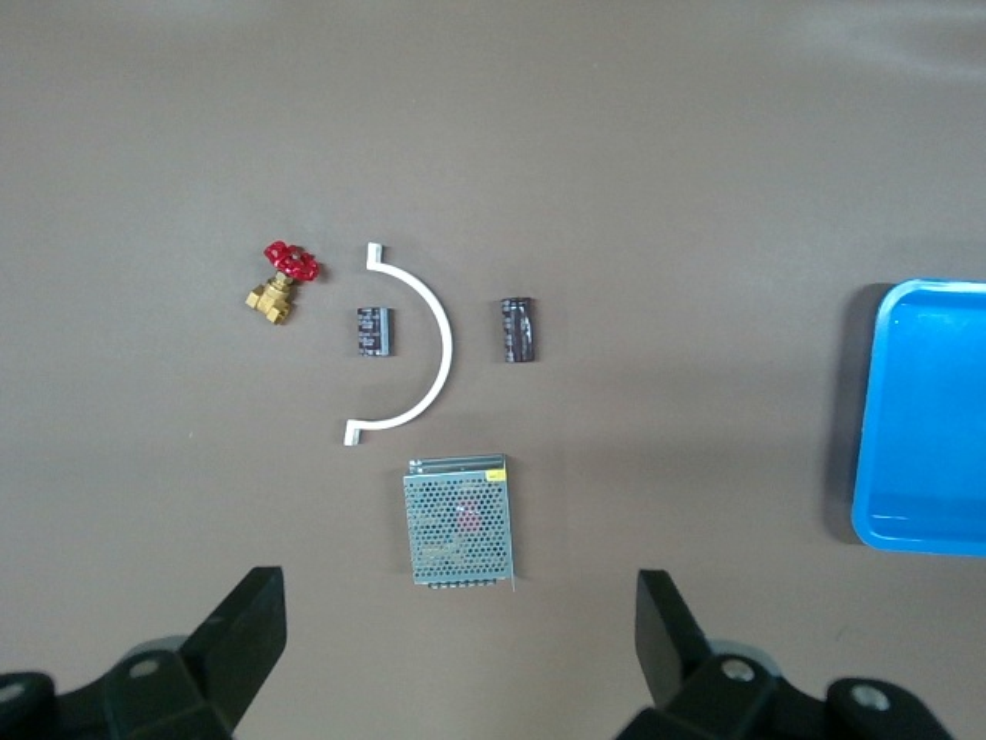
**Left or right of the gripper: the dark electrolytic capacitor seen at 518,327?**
Right.

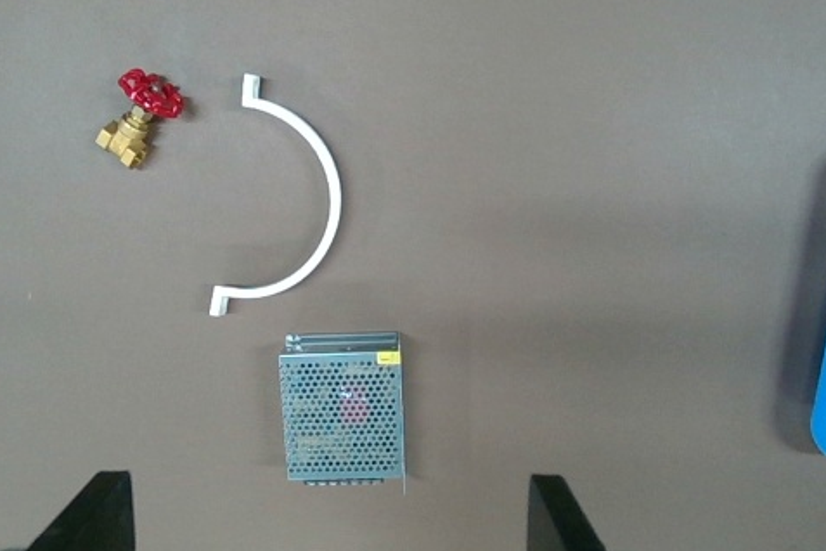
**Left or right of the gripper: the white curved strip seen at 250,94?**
Left.

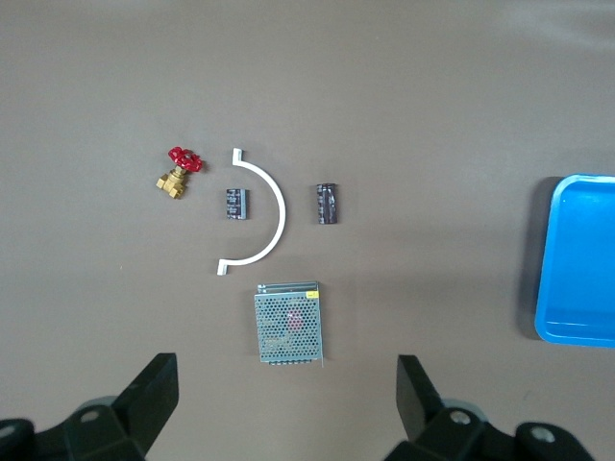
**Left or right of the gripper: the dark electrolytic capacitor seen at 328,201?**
Right.

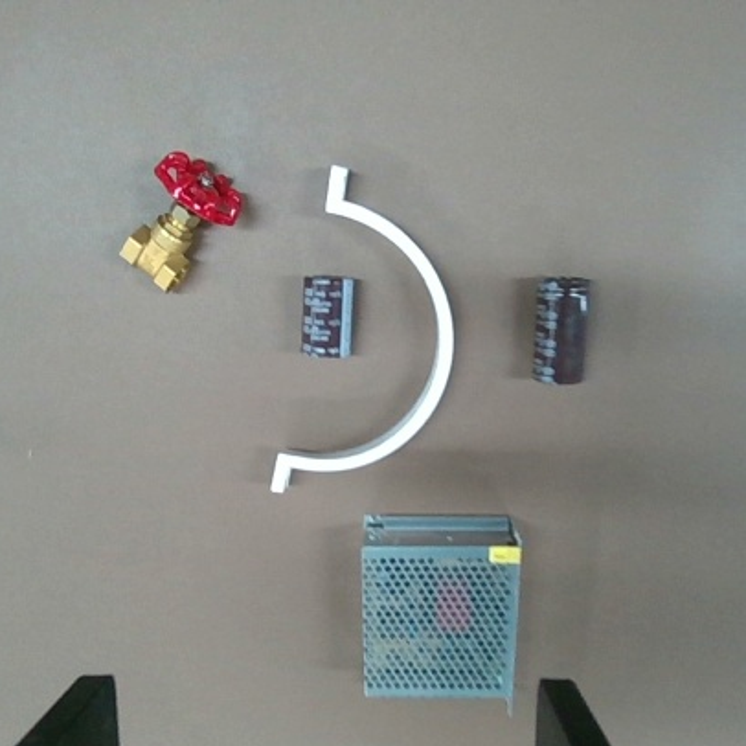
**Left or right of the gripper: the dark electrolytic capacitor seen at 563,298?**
Right.

